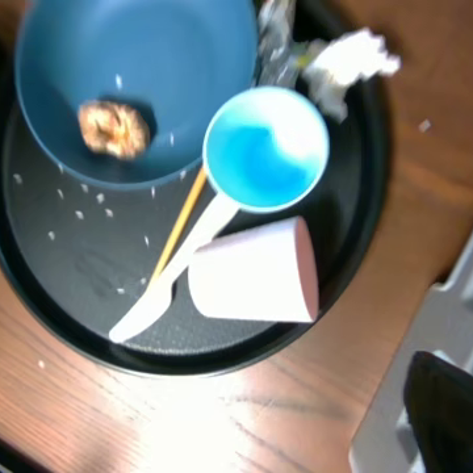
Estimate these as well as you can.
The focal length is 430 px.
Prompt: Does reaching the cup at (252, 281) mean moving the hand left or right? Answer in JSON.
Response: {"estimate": "right"}

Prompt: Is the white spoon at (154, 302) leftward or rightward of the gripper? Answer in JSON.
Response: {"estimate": "left"}

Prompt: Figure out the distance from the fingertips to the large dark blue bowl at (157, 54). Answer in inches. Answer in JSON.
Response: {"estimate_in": 13}

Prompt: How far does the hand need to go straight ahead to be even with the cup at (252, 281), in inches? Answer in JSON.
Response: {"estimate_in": 7}

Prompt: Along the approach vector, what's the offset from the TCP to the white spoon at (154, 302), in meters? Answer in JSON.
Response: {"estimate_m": 0.25}

